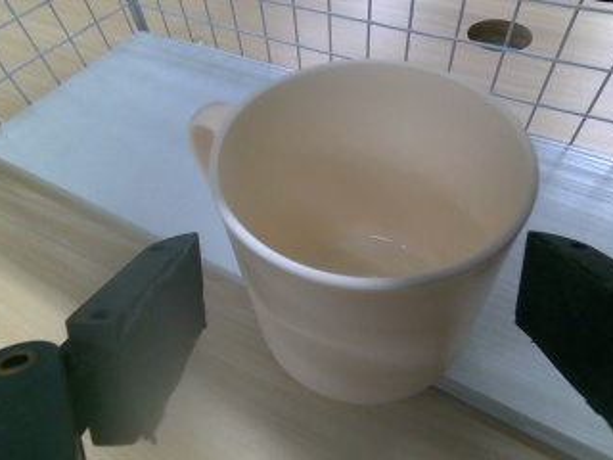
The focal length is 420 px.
1. How far into the scene is the mug at (378, 238), counting from the camera? Round it. Reply in plain English.
From where the picture was taken, the mug at (378, 238) is about 19 centimeters away.
2. Ranking the point at (146, 98) and the point at (443, 240) by distance from the camera, which comes out farther? Reply in plain English.
Of the point at (146, 98) and the point at (443, 240), the one with the larger depth is the point at (146, 98).
3. How much extra distance from the camera does the point at (79, 183) have compared with the point at (294, 292)? Round it. Reply in plain English.
Depth-wise, the point at (79, 183) exceeds the point at (294, 292) by 15 centimeters.
4. Looking at this photo, is the point at (79, 23) or the point at (140, 92) farther from where the picture was taken? Reply in plain English.
Of the two, the point at (79, 23) and the point at (140, 92), the farther is the point at (79, 23).
5. What's the distance from my viewpoint to the point at (161, 156)? Round it. Reply in plain English.
Along the camera's viewing axis, the point at (161, 156) is 25 centimeters out.
